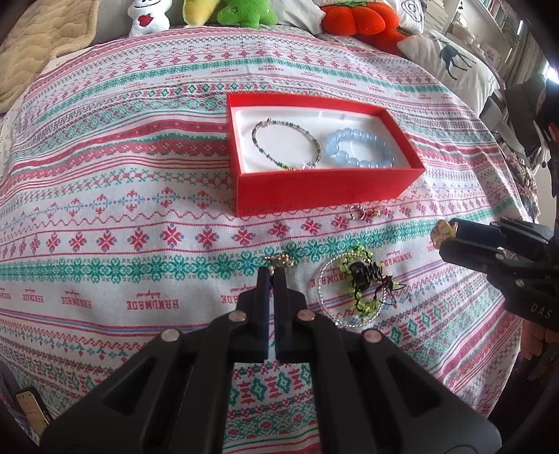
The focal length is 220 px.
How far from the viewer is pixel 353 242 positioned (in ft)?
0.580

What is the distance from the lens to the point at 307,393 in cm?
11.2

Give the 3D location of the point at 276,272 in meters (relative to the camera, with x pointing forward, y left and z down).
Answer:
(0.118, -0.003, 0.029)

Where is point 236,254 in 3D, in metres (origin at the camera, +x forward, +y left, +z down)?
(0.158, 0.025, 0.025)

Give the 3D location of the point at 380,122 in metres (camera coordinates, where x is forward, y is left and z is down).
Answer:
(0.206, -0.127, -0.112)

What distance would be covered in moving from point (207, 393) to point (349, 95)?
1.296 ft

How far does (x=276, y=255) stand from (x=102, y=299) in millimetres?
139

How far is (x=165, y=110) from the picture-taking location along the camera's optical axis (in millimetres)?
195

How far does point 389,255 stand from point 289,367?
0.132m

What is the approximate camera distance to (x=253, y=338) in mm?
70

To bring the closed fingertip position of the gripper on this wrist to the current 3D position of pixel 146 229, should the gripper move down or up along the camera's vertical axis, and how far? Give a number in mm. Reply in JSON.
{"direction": "up", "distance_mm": 27}

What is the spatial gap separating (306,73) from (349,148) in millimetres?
208

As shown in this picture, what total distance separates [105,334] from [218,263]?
0.107 meters

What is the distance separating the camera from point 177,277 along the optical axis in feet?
0.447

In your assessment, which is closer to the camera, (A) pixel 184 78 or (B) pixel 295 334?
(B) pixel 295 334

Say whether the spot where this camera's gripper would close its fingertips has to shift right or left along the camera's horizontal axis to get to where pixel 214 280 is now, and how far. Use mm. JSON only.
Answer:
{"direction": "left", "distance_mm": 40}

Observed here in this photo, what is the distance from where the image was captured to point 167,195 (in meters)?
0.156

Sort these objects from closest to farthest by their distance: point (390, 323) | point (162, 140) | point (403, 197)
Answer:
point (390, 323) < point (162, 140) < point (403, 197)

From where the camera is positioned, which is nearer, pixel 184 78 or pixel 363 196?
pixel 363 196

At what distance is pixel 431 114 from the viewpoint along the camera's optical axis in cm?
33.3

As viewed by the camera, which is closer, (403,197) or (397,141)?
(397,141)

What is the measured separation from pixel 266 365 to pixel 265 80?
0.319 m

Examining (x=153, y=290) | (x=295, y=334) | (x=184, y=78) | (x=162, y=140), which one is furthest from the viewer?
(x=184, y=78)

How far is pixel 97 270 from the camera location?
0.386 ft

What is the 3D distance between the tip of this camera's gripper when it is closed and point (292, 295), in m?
0.035

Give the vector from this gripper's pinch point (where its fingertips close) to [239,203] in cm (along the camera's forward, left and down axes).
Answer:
(2.6, 2.3, -4.7)

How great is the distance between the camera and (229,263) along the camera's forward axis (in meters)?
0.154
